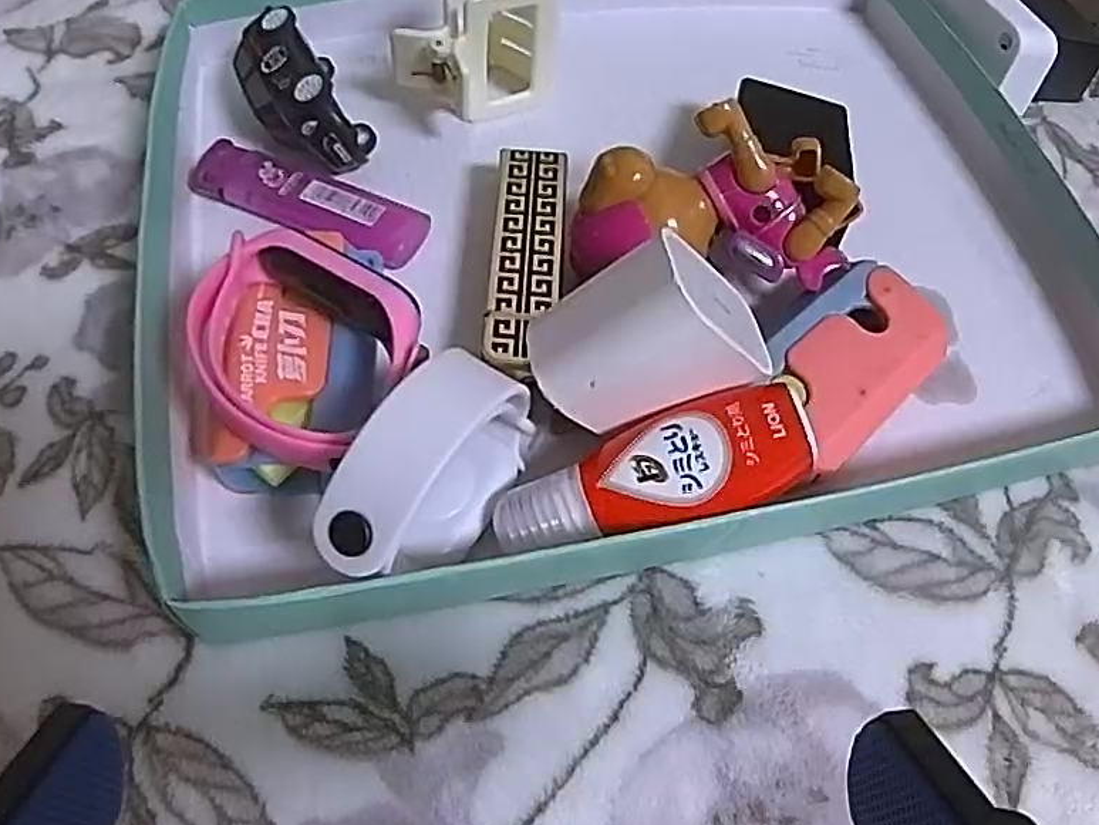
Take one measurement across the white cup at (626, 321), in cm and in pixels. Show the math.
True span ≈ 3.4 cm
Opposite edges: (597, 277), (681, 401)
Apparent span = √((681 − 597)² + (401 − 277)²) = 150 px
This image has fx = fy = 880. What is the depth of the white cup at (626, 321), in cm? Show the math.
Distance = focal length × true span / apparent span = 880 × 3.4 / 150 = 19.9 cm
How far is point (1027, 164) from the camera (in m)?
0.257
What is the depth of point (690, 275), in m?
0.185
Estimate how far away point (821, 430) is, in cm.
20.7
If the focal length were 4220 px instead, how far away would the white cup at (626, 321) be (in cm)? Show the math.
Distance = focal length × true span / apparent span = 4220 × 3.4 / 150 = 95.7 cm
